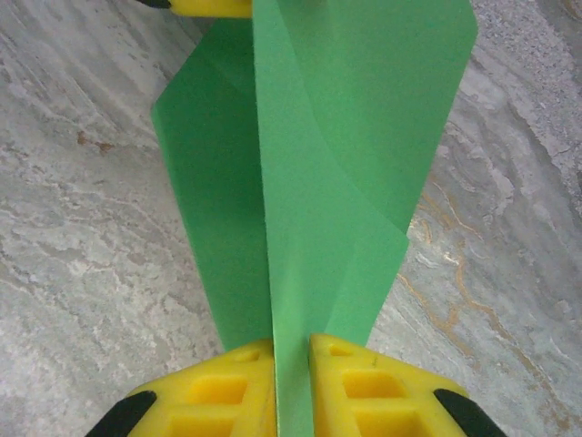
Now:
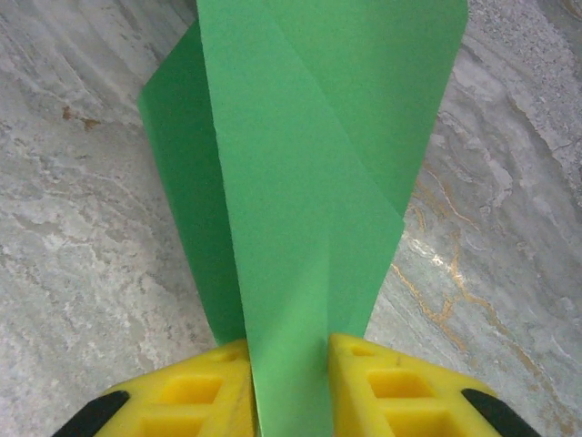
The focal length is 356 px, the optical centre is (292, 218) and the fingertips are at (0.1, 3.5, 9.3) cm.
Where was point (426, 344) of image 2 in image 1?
[433, 351]
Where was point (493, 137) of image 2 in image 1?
[495, 146]
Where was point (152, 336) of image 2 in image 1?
[177, 355]
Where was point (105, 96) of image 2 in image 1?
[117, 118]
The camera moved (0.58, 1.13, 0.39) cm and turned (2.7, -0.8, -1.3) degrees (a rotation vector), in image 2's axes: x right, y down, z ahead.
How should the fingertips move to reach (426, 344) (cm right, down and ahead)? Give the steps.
In image 1: (433, 351)
Lens distortion: small
Without the rotation = (433, 351) rotated by (-2.7, 0.8, 1.3) degrees = (438, 375)
Parallax in y = 375 - 344 = 31 px
Pixels from centre = 375 - 218 = 157 px
Depth = (focal length * move down - pixels from centre * move ahead) / parallax = (356 * 1.13 - 157 * 0.39) / 31 = (402.28 - 61.23) / 31 = 341.05 / 31 = 11.0 cm
Right of the camera = (x - centre x) * depth / focal length = (426 - 292) * 11.0 / 356 = 4.1 cm
Down from the camera = (y - centre y) * depth / focal length = (344 - 218) * 11.0 / 356 = 3.9 cm
From the fingertips = (right, down, depth) - fingertips = (4.1, 3.9, 11.0) - (0.1, 3.5, 9.3) = (4.0, 0.4, 1.7) cm
Is that point where the fingertips would close? maybe
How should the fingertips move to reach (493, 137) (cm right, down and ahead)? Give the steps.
In image 1: (495, 146)
Lens distortion: small
Without the rotation = (495, 146) rotated by (-2.7, 0.8, 1.3) degrees = (501, 167)
Parallax in y = 167 - 137 = 30 px
Pixels from centre = 167 - 218 = -51 px
Depth = (focal length * move down - pixels from centre * move ahead) / parallax = (356 * 1.13 - (-51) * 0.39) / 30 = (402.28 - (-19.89)) / 30 = 422.17 / 30 = 14.1 cm
Right of the camera = (x - centre x) * depth / focal length = (493 - 292) * 14.1 / 356 = 8.0 cm
Down from the camera = (y - centre y) * depth / focal length = (137 - 218) * 14.1 / 356 = -3.2 cm
From the fingertips = (right, down, depth) - fingertips = (8.0, -3.2, 14.1) - (0.1, 3.5, 9.3) = (7.9, -6.7, 4.8) cm
Is that point where the fingertips would close? no
